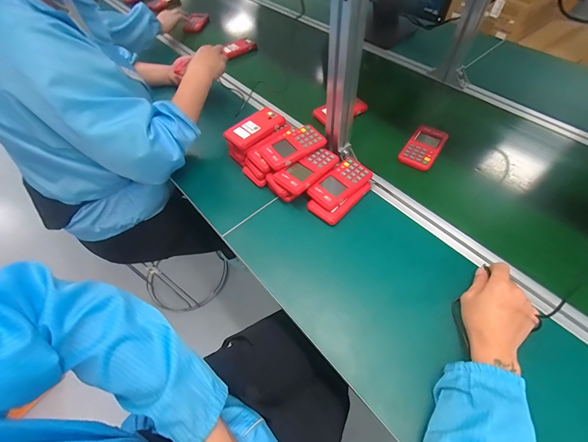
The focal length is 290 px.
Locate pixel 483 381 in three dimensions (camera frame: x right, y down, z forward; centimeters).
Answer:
(22.9, 19.3, 35.1)

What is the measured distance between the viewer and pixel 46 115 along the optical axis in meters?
0.469

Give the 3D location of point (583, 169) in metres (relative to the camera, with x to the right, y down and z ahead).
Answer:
(1.178, -0.208, 1.183)

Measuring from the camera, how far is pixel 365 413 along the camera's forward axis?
0.878m

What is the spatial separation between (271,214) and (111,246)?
461 millimetres

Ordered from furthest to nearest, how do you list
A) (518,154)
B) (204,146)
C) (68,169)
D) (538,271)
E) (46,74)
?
(518,154) → (538,271) → (204,146) → (68,169) → (46,74)

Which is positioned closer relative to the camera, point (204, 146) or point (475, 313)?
point (475, 313)

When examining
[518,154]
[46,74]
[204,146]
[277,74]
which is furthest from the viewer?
[518,154]

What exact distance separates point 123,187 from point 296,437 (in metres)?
0.622

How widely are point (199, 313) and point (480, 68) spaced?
1.312 metres

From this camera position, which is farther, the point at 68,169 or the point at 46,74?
the point at 68,169

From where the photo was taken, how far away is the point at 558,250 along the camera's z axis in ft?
4.227

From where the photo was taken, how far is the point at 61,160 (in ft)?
1.826

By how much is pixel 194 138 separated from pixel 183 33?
696 mm

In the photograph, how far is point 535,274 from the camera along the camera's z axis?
4.435ft

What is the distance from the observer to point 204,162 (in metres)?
0.703

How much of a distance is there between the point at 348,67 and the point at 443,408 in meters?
0.502

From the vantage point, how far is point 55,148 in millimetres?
542

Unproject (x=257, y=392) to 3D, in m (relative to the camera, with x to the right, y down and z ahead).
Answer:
(-0.062, 0.290, 0.493)

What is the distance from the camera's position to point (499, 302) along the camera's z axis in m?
0.400

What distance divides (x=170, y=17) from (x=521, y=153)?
7.415 feet

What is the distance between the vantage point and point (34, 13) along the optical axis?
0.437 m

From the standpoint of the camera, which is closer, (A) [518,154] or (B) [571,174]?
(B) [571,174]
